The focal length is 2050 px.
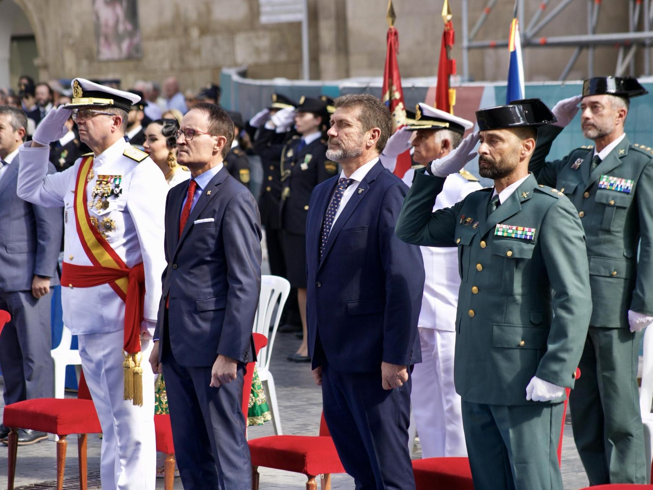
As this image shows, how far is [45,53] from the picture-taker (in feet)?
159

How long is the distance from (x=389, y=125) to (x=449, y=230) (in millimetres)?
793

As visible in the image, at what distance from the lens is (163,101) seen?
36.5 metres

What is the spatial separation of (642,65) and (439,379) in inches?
658

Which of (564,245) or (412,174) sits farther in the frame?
(412,174)

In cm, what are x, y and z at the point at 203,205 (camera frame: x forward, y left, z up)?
(828, 50, 16)

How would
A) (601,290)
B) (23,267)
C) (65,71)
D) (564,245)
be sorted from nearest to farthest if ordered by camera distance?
1. (564,245)
2. (601,290)
3. (23,267)
4. (65,71)

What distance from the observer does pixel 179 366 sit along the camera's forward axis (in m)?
8.26

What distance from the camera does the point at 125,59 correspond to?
45637 mm

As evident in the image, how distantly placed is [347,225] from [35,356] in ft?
16.8

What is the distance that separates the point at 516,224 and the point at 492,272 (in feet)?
0.60

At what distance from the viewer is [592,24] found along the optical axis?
21836mm

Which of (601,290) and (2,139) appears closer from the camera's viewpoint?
(601,290)

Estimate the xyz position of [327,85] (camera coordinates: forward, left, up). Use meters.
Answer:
(22.33, -0.01, 1.74)

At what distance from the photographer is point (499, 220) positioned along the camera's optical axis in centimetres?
701

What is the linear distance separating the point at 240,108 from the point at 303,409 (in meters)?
17.1

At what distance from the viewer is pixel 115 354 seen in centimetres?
920

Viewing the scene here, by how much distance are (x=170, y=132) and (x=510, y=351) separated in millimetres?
6093

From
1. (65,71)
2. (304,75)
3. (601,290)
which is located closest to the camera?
(601,290)

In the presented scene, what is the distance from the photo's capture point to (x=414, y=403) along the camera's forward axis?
10.3 metres

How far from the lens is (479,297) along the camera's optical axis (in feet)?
23.0

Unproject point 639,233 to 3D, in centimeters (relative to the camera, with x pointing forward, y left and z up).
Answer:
(941, -143, 5)

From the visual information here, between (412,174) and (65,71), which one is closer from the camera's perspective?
(412,174)
